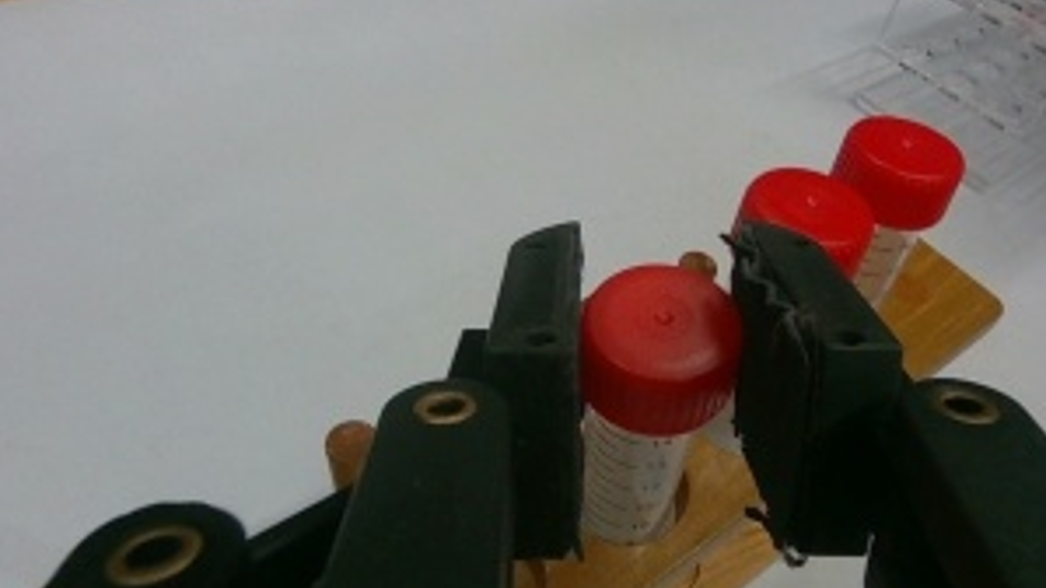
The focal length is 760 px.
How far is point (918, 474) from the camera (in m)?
0.066
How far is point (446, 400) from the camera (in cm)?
7.1
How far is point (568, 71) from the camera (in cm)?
36.5
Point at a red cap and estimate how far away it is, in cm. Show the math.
Pixel: (662, 327)
Opposite edges: (661, 267), (661, 435)
Span in the image = 435 - 267 = 168 px
Physical span ≈ 2.1 cm
Distance from the camera = focal length · physical span / span in the image = 760 · 2.1 / 168 = 9.5 cm
